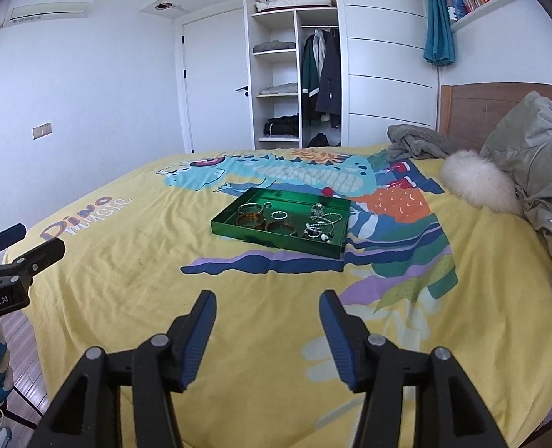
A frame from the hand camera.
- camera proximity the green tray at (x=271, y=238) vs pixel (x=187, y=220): the green tray at (x=271, y=238)
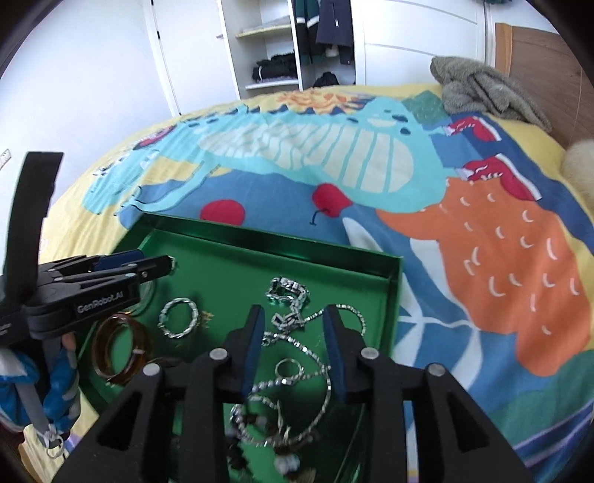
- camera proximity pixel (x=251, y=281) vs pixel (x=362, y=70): pixel (x=251, y=281)
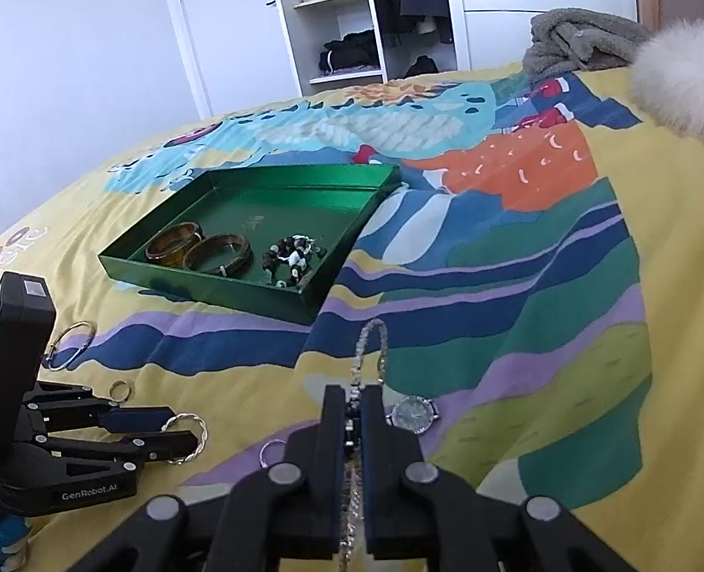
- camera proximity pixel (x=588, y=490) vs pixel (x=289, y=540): pixel (x=289, y=540)
